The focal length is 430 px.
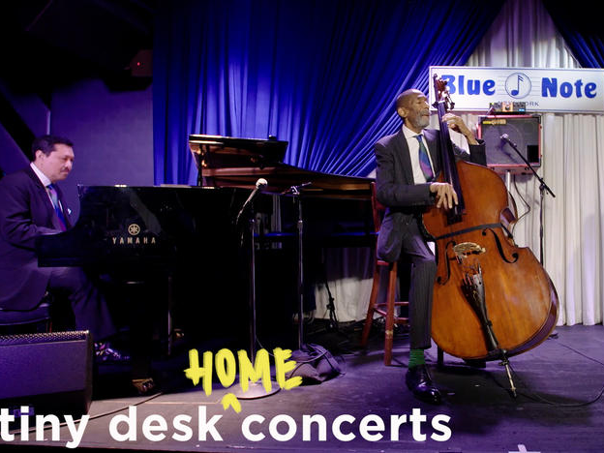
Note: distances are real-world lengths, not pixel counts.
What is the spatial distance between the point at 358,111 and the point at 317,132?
1.39 ft

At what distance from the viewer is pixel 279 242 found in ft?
10.5

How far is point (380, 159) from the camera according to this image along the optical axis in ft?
8.03

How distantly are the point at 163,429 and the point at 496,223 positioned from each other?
5.61 feet

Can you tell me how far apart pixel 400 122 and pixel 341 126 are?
0.54 m

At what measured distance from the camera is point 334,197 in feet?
10.5

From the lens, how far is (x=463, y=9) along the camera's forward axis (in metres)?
3.88

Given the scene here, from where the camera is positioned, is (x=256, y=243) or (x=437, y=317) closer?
(x=437, y=317)

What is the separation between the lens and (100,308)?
7.95ft

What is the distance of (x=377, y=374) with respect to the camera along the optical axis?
2.51m

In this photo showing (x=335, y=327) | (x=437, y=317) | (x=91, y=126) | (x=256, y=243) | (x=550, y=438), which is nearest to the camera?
(x=550, y=438)

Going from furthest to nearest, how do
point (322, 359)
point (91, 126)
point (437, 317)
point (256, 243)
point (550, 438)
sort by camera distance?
1. point (91, 126)
2. point (256, 243)
3. point (322, 359)
4. point (437, 317)
5. point (550, 438)

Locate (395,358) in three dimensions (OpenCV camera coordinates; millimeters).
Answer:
(611, 863, 2821)

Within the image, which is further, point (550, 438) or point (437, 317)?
point (437, 317)

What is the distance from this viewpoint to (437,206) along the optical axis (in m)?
2.08

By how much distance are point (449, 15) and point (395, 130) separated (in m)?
1.13

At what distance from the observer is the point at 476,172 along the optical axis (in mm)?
2114

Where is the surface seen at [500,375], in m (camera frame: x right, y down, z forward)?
(1.10, 0.82, 2.38)

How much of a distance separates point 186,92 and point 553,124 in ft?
11.1

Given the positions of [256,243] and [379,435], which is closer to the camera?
[379,435]

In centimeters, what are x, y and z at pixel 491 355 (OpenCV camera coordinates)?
(82, 56, 187)

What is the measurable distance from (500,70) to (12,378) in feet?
13.3

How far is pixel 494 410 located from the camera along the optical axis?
189 cm
